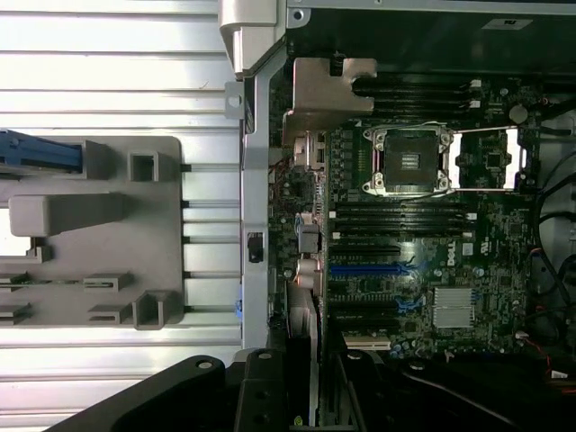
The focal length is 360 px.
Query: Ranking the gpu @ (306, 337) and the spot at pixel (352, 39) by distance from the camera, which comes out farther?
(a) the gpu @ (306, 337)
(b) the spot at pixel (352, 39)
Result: b
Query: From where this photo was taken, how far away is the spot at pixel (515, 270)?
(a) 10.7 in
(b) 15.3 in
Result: b
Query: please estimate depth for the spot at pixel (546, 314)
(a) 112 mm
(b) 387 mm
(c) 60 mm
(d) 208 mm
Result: b
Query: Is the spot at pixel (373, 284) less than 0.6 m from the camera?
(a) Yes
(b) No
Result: a
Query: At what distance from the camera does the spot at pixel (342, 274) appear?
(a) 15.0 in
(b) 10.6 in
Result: a
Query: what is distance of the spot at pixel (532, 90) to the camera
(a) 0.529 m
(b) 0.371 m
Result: b
